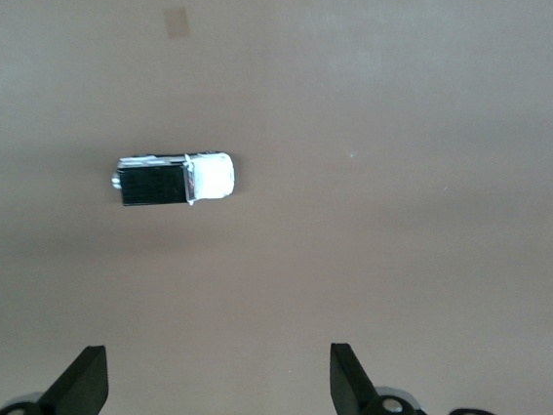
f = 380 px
What two moves in the plane normal to the approach direction would put the TCP in line with the toy at (176, 180), in cm? Answer in a sentence.

To face the toy at (176, 180) head-on, the hand should translate 6.4 centimetres left and 7.1 centimetres up.

Quick one: depth of the toy at (176, 180), in cm? Answer in a sentence.

From where the picture was taken, the toy at (176, 180) is about 40.6 centimetres away.

